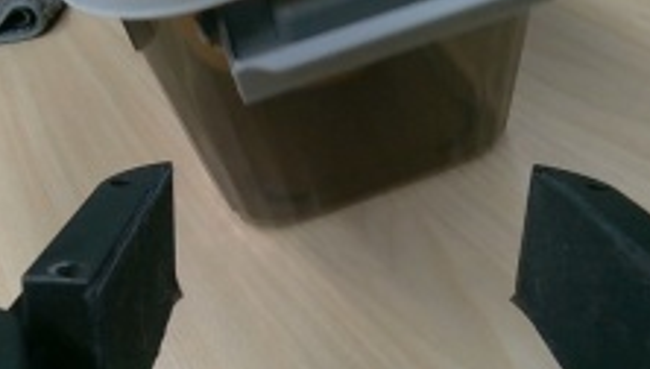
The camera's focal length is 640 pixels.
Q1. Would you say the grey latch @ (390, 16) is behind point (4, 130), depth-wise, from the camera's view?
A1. No

